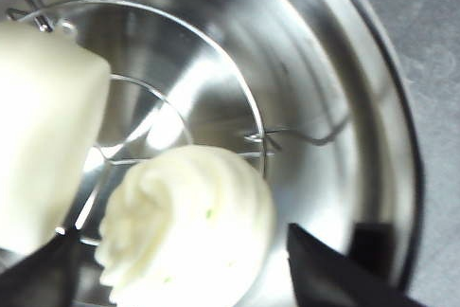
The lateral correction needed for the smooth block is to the left.
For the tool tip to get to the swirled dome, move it 0.0 cm to the left, 0.6 cm up and 0.7 cm back.
